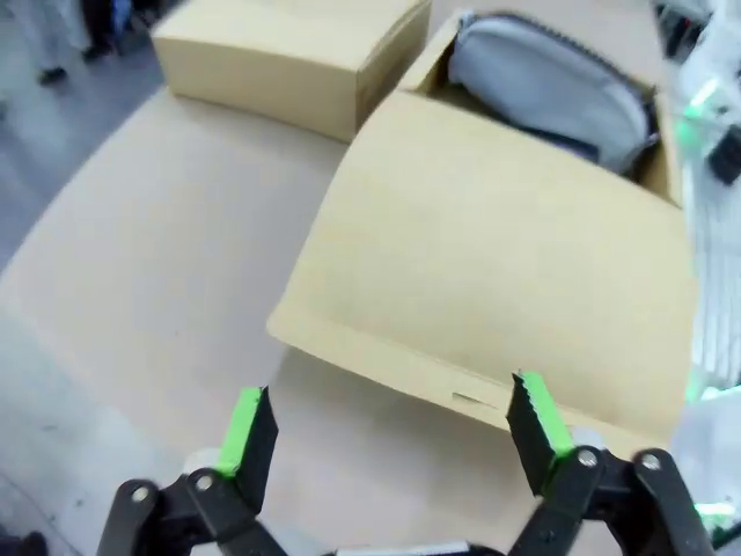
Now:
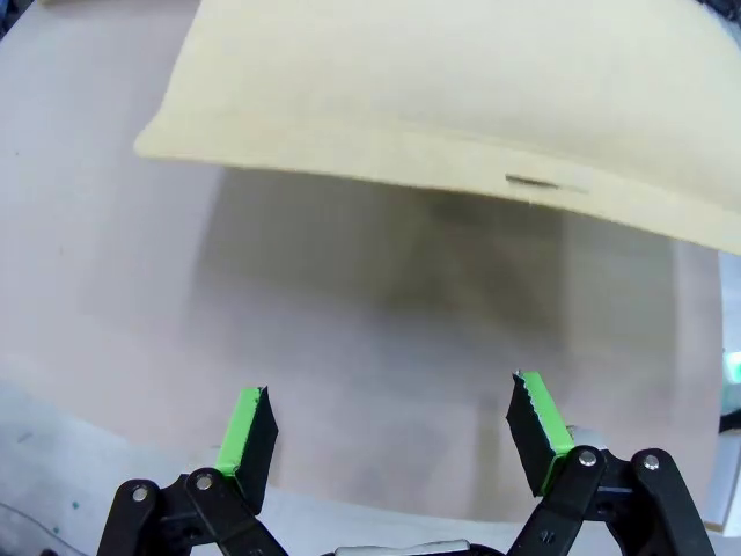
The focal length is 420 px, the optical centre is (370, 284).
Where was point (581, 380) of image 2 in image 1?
[515, 507]
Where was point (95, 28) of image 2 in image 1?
[220, 146]
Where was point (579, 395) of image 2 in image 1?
[511, 517]
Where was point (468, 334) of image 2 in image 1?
[442, 460]
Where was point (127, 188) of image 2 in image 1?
[234, 302]
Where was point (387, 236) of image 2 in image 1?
hidden
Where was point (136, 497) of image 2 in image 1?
on the gripper
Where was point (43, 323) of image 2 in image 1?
[151, 377]
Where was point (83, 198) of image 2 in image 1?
[199, 298]
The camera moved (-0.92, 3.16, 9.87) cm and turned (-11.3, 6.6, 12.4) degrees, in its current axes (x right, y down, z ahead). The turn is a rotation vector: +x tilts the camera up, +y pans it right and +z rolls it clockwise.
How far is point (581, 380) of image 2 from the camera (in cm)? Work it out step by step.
Match in image 1: (515, 507)
Lens distortion: too large to triangulate
Depth: about 18.4 cm
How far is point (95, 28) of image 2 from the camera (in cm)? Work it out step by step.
Match in image 1: (220, 146)
Lens distortion: too large to triangulate
Depth: about 23.0 cm
